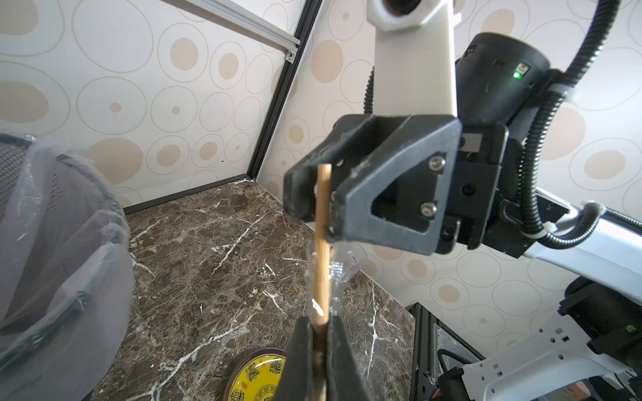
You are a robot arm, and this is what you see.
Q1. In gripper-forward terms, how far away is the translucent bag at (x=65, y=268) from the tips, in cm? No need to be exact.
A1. 11 cm

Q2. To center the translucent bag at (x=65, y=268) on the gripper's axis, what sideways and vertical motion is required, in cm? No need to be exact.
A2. left: 26 cm; down: 7 cm

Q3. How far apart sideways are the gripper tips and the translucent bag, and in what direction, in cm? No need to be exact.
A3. left: 26 cm

